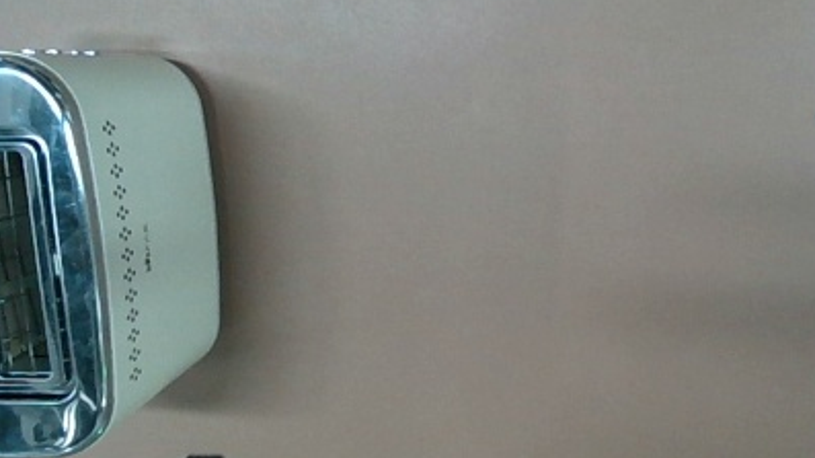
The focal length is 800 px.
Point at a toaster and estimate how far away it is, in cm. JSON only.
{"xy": [64, 155], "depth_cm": 46.0}
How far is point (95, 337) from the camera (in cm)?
48.3
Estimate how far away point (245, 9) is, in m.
0.610
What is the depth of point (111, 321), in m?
0.489
